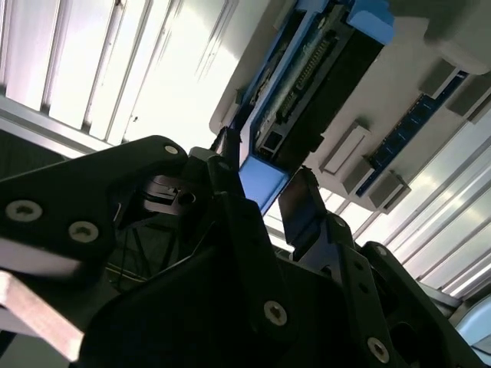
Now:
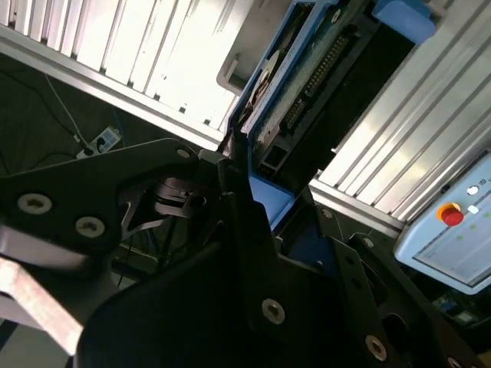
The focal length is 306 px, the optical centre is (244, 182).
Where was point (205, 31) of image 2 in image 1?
[191, 55]
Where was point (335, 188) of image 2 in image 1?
hidden
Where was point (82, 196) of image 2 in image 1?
on the gripper
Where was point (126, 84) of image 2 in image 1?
[80, 129]
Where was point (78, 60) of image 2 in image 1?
[8, 95]
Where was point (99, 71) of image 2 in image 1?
[40, 111]
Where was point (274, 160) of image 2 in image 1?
moved
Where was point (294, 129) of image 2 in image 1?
moved
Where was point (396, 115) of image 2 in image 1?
[463, 170]
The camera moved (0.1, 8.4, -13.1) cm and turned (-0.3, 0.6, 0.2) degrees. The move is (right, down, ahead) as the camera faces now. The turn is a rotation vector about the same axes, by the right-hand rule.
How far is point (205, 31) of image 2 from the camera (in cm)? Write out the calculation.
In image 1: (191, 55)
Lens distortion: small
Without the rotation = (191, 55) rotated by (0.3, -0.6, -0.2) degrees = (187, 53)
Parallax in y = 53 - 31 = 22 px
Pixels from centre = 53 - 182 = -129 px
Depth = (focal length * move down - pixels from centre * move ahead) / parallax = (306 * 8.4 - (-129) * (-13.1)) / 22 = (2570.4 - 1689.9) / 22 = 880.5 / 22 = 40.0 cm
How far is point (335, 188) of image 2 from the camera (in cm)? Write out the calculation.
In image 1: hidden, so can't triangulate
Depth by eye ~ 51.4 cm
